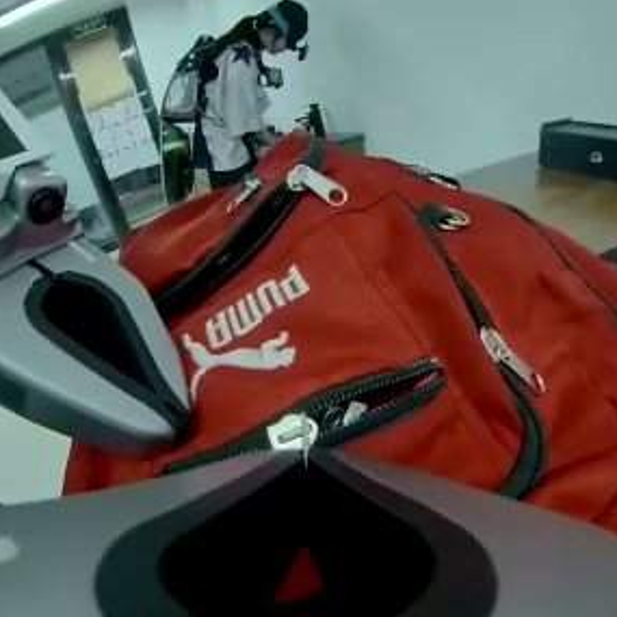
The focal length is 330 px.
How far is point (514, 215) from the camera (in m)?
0.21
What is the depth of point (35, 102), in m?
2.85
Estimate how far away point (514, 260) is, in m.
0.17
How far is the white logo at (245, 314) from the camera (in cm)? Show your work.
Real size: about 6.1 cm
Edges: (207, 339), (304, 277)
Size in pixels = sqrt((304 - 207)^2 + (339 - 277)^2) = 115 px
Depth = focal length * real size / size in pixels = 330 * 6.1 / 115 = 17.5 cm
